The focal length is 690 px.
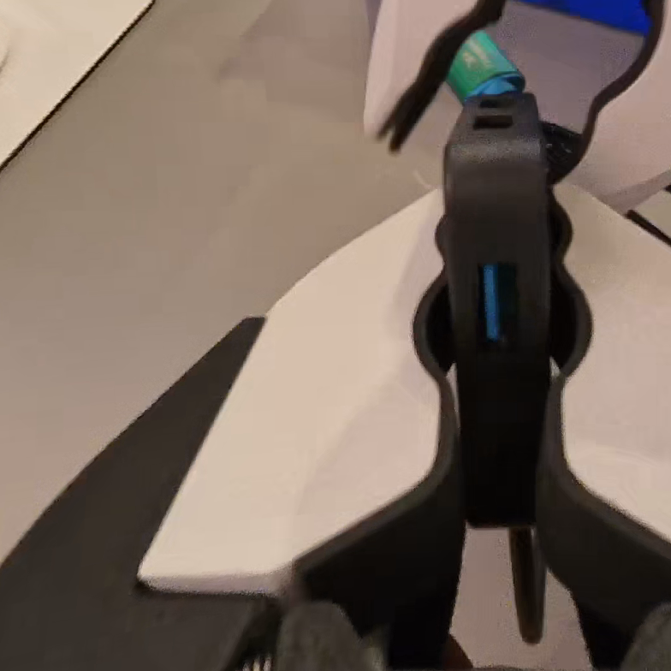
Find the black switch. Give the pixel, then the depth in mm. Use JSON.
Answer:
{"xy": [495, 319], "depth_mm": 88}

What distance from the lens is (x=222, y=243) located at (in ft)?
1.189

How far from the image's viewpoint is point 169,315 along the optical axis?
353 millimetres

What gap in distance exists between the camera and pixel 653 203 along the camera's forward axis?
0.322 m

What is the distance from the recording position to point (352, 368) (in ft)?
0.290

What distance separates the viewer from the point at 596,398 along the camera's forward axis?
0.077 m

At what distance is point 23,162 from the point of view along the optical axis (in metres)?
0.406

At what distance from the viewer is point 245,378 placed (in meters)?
0.090

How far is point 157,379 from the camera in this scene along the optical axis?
0.341 metres
